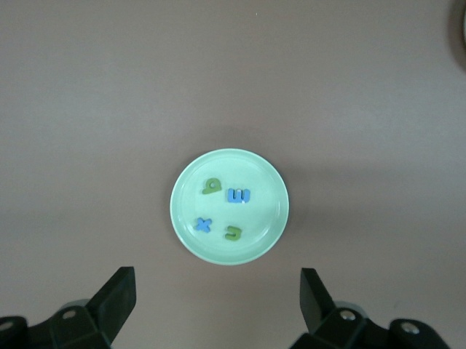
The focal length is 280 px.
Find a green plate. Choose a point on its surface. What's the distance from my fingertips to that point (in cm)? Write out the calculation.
Where the fingertips would meet: pixel (217, 284), depth: about 16.4 cm
Green plate: pixel (230, 206), depth: about 49.5 cm
Ahead = object depth - fingertip depth = 49.5 - 16.4 = 33.1 cm
Right of the fingertips: about 0.2 cm
Down from the fingertips: about -1.1 cm
Total distance = sqrt(ahead^2 + right^2 + down^2) = sqrt(33.1^2 + 0.2^2 + (-1.1)^2) = 33.1 cm
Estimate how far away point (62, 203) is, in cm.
47.8
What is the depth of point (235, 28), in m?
0.464
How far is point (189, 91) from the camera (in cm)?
47.1
